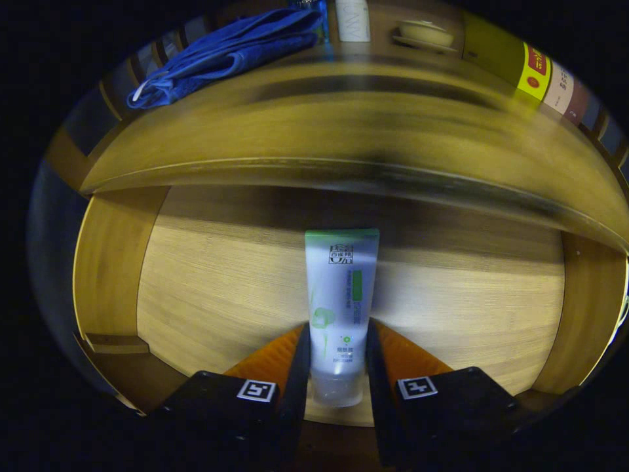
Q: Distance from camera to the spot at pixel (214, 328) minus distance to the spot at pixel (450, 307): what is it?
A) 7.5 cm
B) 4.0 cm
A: B
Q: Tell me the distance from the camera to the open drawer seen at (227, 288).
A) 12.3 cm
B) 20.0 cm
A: B
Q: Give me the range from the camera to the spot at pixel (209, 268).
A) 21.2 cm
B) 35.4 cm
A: A
